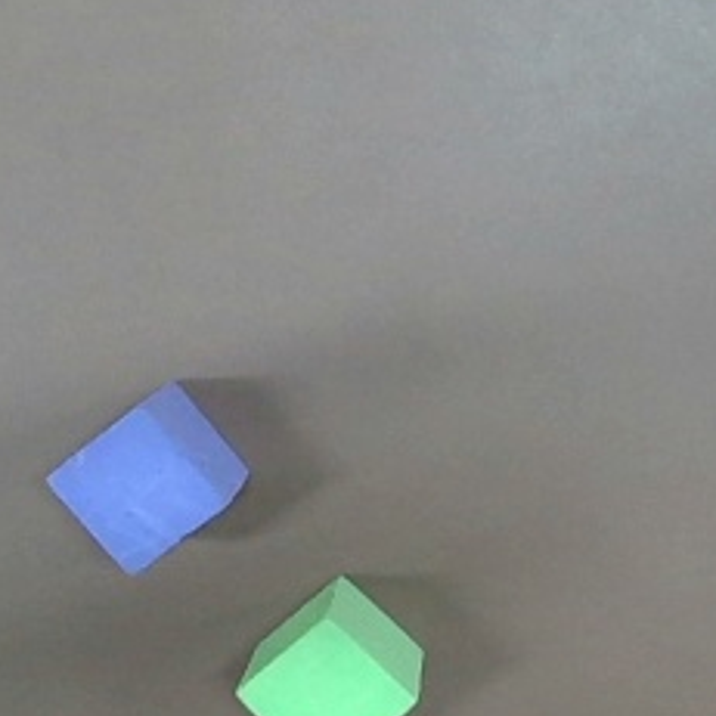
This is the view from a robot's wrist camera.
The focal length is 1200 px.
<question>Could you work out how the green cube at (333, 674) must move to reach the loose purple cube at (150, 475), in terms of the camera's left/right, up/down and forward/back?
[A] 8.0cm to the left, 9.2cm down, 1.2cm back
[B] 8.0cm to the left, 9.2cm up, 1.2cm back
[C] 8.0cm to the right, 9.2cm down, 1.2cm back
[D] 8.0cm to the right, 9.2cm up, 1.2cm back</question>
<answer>B</answer>
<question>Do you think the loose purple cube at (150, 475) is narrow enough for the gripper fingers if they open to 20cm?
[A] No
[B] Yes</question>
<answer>B</answer>
